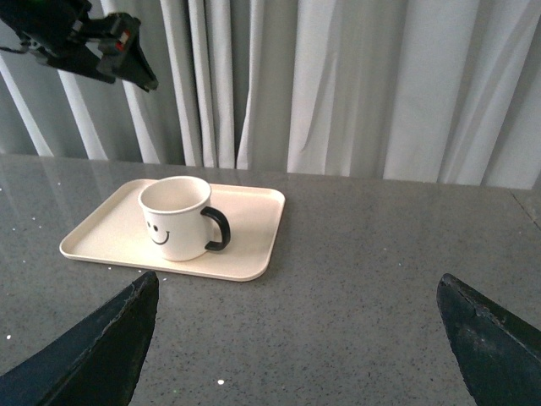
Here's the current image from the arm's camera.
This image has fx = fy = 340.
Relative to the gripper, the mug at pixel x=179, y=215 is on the left.
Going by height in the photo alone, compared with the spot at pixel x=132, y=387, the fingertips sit higher.
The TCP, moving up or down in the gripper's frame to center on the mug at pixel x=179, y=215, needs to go 0.149 m down.
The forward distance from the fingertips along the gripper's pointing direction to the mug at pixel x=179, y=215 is 0.282 m.
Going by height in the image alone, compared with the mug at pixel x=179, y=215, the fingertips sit lower.
